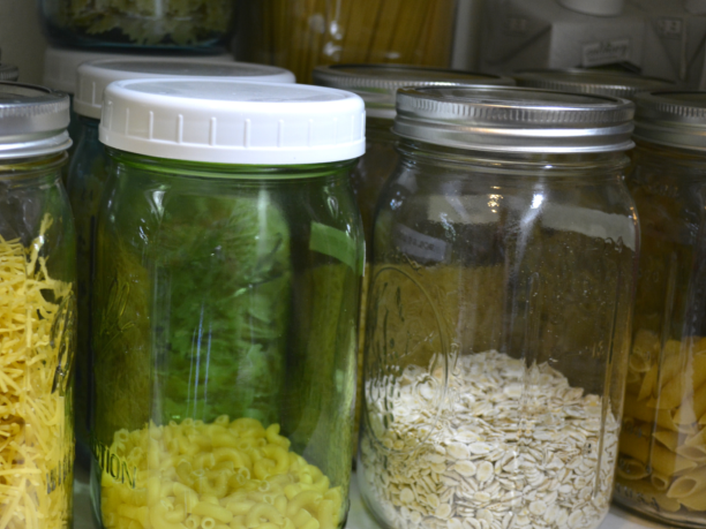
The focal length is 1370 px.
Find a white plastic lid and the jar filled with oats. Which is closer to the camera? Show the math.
White plastic lid: pixel (233, 122), depth ≈ 45.0 cm
Jar filled with oats: pixel (497, 322), depth ≈ 51.9 cm
Depths: 45.0 < 51.9
Closer: white plastic lid
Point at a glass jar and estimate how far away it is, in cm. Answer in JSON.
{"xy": [224, 332], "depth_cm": 49.4}
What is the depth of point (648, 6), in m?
0.683
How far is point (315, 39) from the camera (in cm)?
63.2
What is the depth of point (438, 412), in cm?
52.3
